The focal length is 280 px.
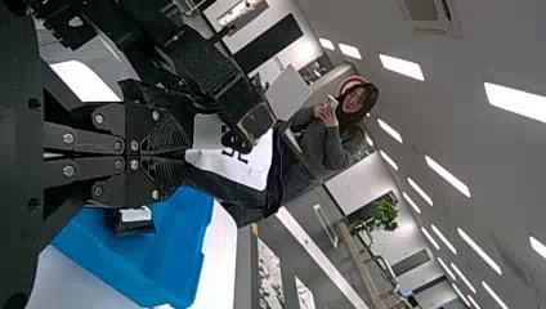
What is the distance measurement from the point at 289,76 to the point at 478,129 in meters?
2.864

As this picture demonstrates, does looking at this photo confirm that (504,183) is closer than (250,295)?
No

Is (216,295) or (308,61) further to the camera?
(308,61)

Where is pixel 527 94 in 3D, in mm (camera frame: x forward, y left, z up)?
(2302, -2079, 489)

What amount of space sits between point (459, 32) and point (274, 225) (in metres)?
2.885

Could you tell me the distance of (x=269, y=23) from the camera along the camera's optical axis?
6.658 metres

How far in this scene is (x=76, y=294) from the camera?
1.155 feet

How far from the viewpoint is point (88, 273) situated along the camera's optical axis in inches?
14.89

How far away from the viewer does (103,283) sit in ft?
1.276

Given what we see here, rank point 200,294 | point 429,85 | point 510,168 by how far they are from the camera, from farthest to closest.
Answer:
point 429,85, point 510,168, point 200,294

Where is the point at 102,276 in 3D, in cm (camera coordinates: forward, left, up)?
(38.2, 24.0, -16.9)

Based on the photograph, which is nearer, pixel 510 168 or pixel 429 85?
pixel 510 168

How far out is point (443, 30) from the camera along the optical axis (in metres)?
2.775

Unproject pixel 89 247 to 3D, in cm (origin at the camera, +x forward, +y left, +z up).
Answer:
(34.8, 23.5, -11.9)

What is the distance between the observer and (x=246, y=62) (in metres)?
6.691

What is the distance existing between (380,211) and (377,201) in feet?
0.964

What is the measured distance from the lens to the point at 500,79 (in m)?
2.481

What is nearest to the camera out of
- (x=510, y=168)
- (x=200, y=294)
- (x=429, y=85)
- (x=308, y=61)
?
(x=200, y=294)

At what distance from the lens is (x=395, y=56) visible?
13.236 ft

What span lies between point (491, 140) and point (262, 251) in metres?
2.834

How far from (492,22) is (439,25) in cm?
61.4

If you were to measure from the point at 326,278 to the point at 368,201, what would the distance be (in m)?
4.053

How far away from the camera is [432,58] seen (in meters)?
3.257
